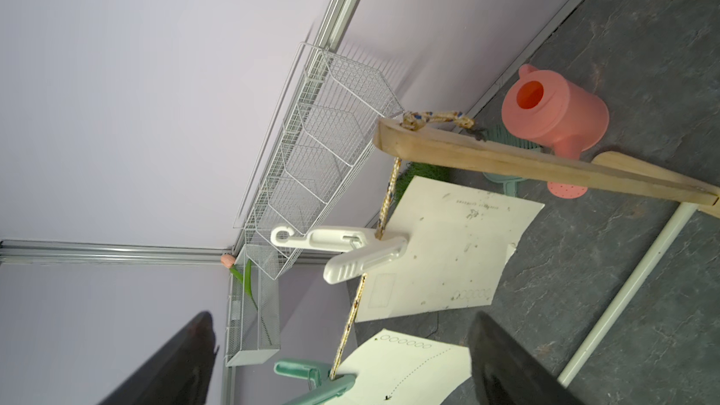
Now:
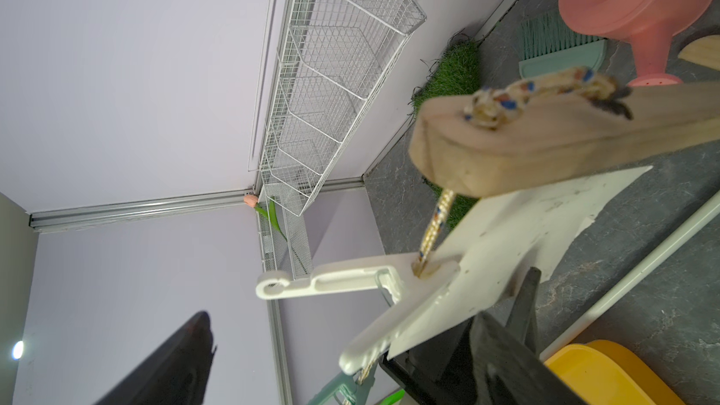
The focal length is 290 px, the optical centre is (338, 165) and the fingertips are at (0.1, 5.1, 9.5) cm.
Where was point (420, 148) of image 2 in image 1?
[376, 135]
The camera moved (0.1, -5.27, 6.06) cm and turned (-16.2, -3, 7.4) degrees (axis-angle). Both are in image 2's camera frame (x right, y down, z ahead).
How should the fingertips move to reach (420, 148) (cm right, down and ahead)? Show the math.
Same point in image 1: (376, 135)
Lens distortion: small
With the camera's turn undone = (376, 135) rotated by (16.2, 3, -7.4) degrees = (385, 40)
Disparity in y = 40 − 148 = -108 px
Pixels from centre = 40 − 165 = -125 px
Depth = (focal length × move down − pixels from centre × move ahead) / disparity = (290 × (-5.27) − (-125) × 6.06) / (-108) = (-1528.3 − (-757.5)) / (-108) = -770.8 / (-108) = 7.1 cm
Right of the camera = (x − centre x) × depth / focal length = (420 − 338) × 7.1 / 290 = 2.0 cm
Down from the camera = (y − centre y) × depth / focal length = (148 − 165) × 7.1 / 290 = -0.4 cm
From the fingertips = (right, down, depth) − fingertips = (2.0, -0.4, 7.1) − (0.1, 5.1, 9.5) = (1.9, -5.5, -2.4) cm
Would the fingertips close on that exact spot? no
